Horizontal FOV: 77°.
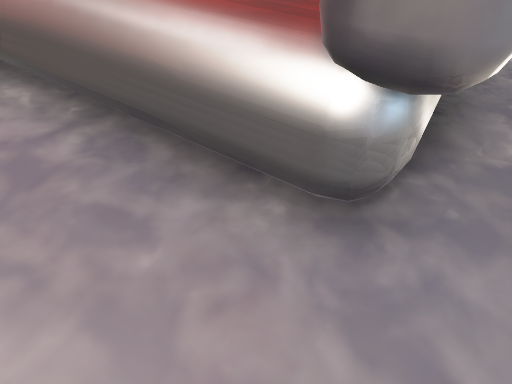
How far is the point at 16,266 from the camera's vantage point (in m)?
0.16

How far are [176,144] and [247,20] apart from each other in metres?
0.11

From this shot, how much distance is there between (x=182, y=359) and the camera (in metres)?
0.13

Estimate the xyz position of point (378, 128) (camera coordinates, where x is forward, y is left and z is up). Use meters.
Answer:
(0.144, -0.055, 0.028)

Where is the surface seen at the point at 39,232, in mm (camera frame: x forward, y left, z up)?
(179, 121, -23)

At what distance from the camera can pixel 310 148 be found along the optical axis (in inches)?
6.20

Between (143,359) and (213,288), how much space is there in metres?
0.04

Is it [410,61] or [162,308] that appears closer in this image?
[410,61]

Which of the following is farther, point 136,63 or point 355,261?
point 136,63

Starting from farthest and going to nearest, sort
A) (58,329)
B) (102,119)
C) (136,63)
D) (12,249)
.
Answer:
1. (102,119)
2. (136,63)
3. (12,249)
4. (58,329)

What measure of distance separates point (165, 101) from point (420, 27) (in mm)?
144

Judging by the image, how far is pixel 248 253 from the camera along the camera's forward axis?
6.83 inches

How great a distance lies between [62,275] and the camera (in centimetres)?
16.0

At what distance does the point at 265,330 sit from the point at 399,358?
5.8 cm

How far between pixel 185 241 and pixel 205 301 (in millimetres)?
39

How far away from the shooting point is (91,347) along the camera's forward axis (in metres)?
0.14

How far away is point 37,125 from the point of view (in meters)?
0.26

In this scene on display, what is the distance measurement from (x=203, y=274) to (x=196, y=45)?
4.73 inches

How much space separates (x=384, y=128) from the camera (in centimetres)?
14.4

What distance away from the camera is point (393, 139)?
0.487ft

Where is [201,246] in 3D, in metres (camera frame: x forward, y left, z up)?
(0.176, 0.030, -0.030)

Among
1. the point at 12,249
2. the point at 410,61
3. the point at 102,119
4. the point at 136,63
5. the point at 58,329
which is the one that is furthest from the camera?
the point at 102,119

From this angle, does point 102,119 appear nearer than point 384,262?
No
